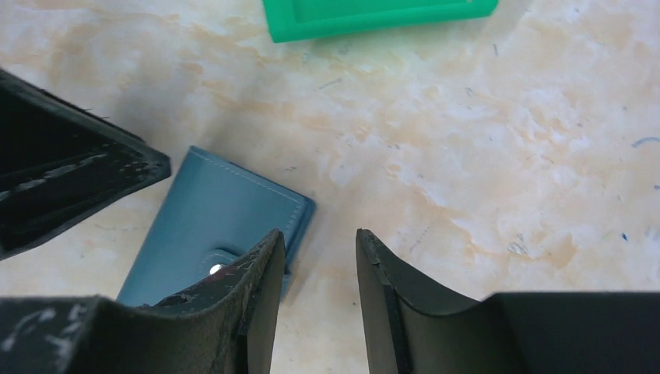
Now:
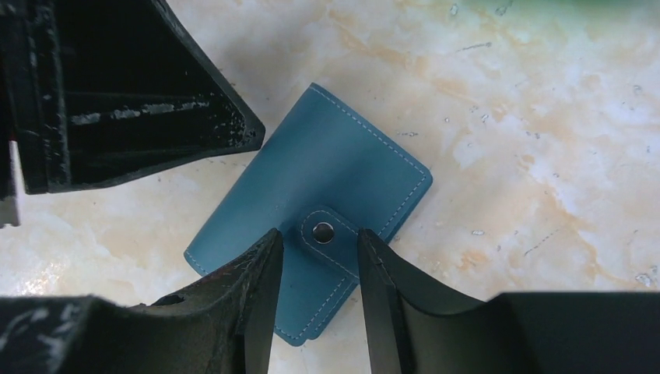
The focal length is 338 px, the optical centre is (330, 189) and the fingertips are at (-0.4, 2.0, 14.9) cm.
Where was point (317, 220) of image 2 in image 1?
[212, 263]
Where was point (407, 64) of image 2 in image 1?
[275, 111]
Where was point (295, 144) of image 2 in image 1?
[185, 202]
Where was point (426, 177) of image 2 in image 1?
[301, 204]
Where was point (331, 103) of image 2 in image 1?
[209, 162]
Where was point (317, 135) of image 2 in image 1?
[202, 190]
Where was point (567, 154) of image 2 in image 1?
[426, 156]
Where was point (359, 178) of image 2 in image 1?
[245, 219]
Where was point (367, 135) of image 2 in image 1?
[246, 182]
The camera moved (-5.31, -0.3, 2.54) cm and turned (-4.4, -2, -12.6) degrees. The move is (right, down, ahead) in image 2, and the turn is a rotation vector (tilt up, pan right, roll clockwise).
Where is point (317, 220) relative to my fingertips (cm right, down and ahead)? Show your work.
In image 1: (212, 263)
Lens distortion: small
Corrected for the turn = (212, 263) rotated by (4.4, 2, 12.6) degrees = (216, 210)
Disparity in x = 216 − 317 = -101 px
Pixels from centre = 216 − 330 = -114 px
Depth = (focal length × move right − pixels from centre × move ahead) ÷ disparity = (338 × (-5.31) − (-114) × 2.54) ÷ (-101) = (-1794.78 − (-289.56)) ÷ (-101) = -1505.22 ÷ (-101) = 14.9 cm
Right of the camera = (x − centre x) × depth ÷ focal length = (317 − 330) × 14.9 ÷ 338 = -0.6 cm
Down from the camera = (y − centre y) × depth ÷ focal length = (220 − 189) × 14.9 ÷ 338 = 1.4 cm
From the fingertips = (right, down, depth) − fingertips = (-0.6, 1.4, 14.9) − (-0.4, 2.0, 14.9) = (-0.2, -0.6, 0.0) cm
Between the fingers? maybe
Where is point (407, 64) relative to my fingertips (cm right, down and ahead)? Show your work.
In image 1: (275, 111)
Lens distortion: small
Corrected for the turn = (275, 111) rotated by (4.4, 2, 12.6) degrees = (307, 75)
Disparity in x = 307 − 407 = -100 px
Pixels from centre = 307 − 330 = -23 px
Depth = (focal length × move right − pixels from centre × move ahead) ÷ disparity = (338 × (-5.31) − (-23) × 2.54) ÷ (-100) = (-1794.78 − (-58.42)) ÷ (-100) = -1736.36 ÷ (-100) = 17.4 cm
Right of the camera = (x − centre x) × depth ÷ focal length = (407 − 330) × 17.4 ÷ 338 = 4.0 cm
Down from the camera = (y − centre y) × depth ÷ focal length = (64 − 189) × 17.4 ÷ 338 = -6.4 cm
From the fingertips = (right, down, depth) − fingertips = (4.0, -6.4, 17.4) − (-0.4, 2.0, 14.9) = (4.4, -8.4, 2.5) cm
Between the fingers? no
